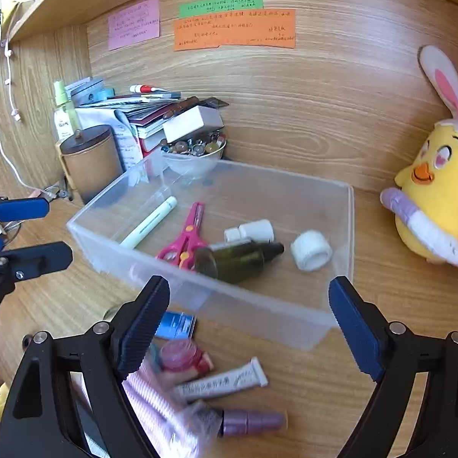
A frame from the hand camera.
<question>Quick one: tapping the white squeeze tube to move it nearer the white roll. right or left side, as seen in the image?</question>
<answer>left</answer>
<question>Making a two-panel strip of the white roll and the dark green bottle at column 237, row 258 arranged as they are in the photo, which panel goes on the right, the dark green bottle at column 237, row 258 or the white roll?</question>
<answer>the white roll</answer>
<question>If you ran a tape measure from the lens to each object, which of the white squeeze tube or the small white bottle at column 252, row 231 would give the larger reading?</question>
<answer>the small white bottle</answer>
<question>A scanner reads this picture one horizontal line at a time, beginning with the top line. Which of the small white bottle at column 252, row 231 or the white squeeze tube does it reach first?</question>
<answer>the small white bottle</answer>
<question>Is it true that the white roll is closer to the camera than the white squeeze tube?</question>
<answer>no</answer>
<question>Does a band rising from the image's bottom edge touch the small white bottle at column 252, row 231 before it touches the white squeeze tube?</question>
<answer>no</answer>
